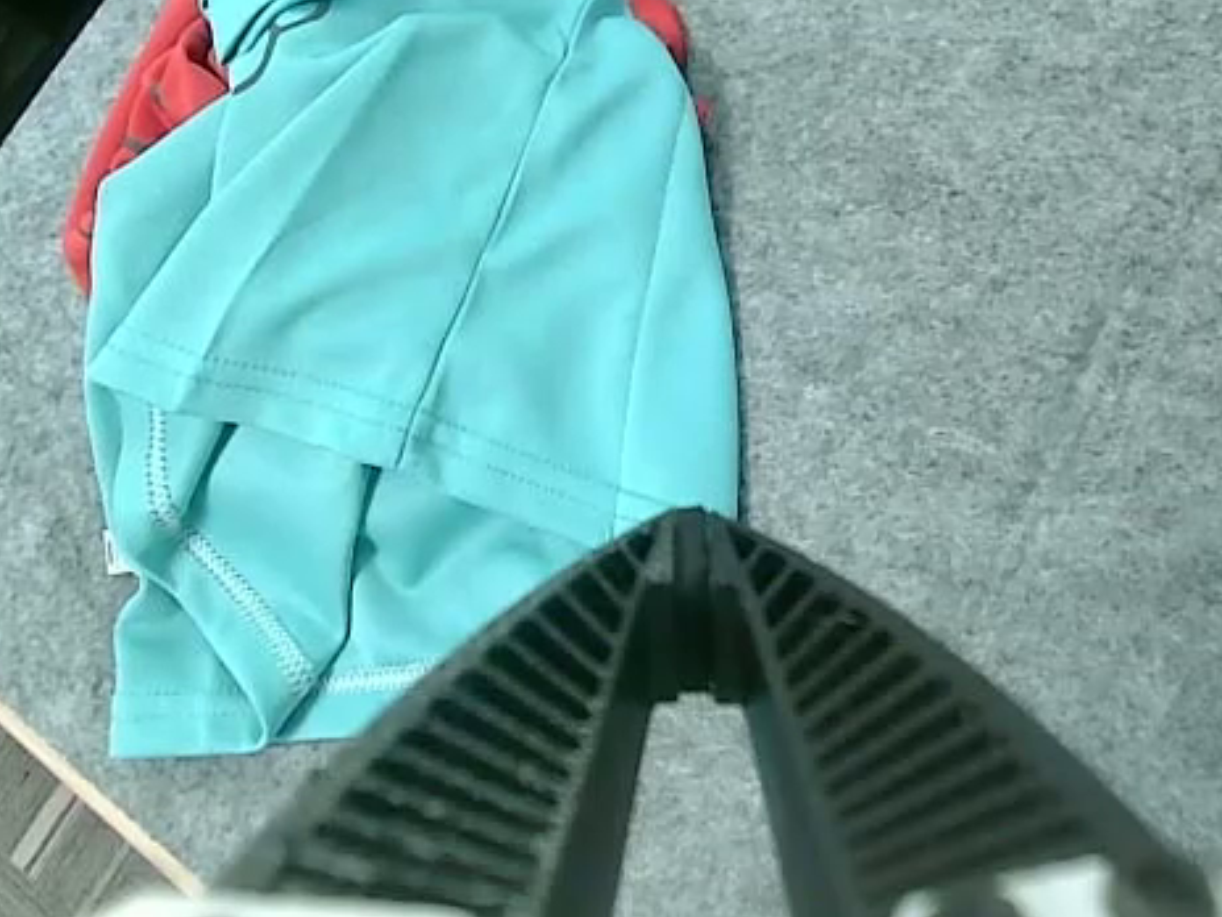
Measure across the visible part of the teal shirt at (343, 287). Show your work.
True size ≈ 17.2 cm
Edges: (86, 311), (721, 254)
Apparent size = √((721 - 86)² + (311 - 254)²) = 638 px
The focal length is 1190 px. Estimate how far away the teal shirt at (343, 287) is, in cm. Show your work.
Depth = focal length × true size / apparent size = 1190 × 17.2 / 638 = 32.1 cm
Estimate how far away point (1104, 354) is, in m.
0.304
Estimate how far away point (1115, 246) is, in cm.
31.3
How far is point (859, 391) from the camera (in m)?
0.317
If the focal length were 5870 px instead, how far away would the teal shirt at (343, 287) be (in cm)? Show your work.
Depth = focal length × true size / apparent size = 5870 × 17.2 / 638 = 158.3 cm
